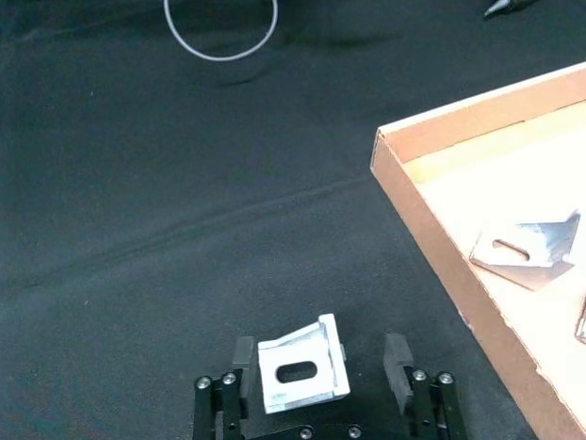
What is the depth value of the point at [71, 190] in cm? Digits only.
26.3
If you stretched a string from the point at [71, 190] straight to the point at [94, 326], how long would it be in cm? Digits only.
10.5
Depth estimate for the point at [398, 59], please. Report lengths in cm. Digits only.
32.5
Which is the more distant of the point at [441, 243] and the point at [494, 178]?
point at [494, 178]
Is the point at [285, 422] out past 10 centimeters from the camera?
Yes.
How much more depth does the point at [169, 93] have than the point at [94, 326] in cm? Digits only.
9.4
